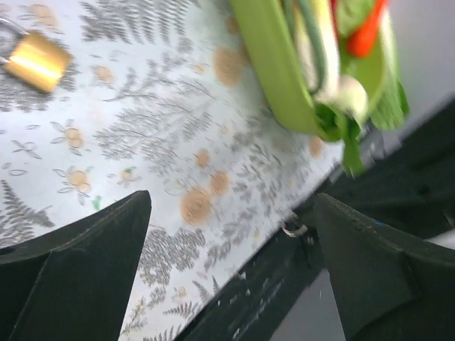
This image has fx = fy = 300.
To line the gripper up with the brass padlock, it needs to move 5.6in to the left.
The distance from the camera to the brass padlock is 8.3in.
